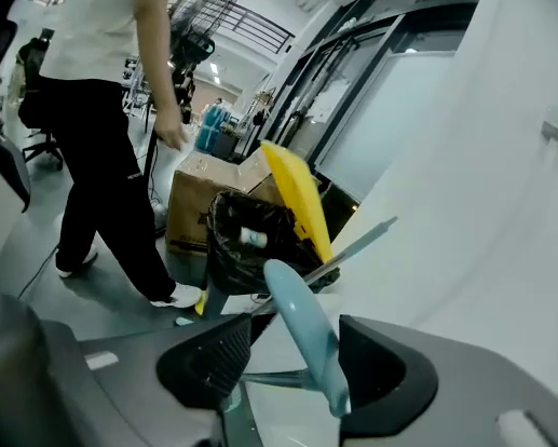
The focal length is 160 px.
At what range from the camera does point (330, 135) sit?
1182 mm

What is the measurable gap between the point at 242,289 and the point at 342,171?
1007mm

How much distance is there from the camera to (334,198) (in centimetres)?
131.3

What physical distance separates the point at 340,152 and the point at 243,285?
3.738 feet

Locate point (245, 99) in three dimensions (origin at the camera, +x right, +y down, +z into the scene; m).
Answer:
(-0.836, -2.942, 3.429)

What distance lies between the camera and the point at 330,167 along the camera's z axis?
1.172m

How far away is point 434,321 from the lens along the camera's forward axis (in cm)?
22.4

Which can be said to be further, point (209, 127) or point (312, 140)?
point (209, 127)

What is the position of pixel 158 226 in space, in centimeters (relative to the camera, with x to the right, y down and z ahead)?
(-74.7, 0.4, 90.0)

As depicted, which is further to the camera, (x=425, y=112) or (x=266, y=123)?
(x=266, y=123)

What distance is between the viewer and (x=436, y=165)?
29.4 centimetres

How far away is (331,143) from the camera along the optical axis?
1201 millimetres

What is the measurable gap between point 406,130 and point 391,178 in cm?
60.6

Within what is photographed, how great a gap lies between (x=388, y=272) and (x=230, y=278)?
39.6cm

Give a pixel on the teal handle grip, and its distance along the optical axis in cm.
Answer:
(303, 328), 7.9 cm

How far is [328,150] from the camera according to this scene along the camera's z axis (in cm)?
123.2

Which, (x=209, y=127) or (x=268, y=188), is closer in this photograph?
(x=268, y=188)

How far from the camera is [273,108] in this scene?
253.8 centimetres
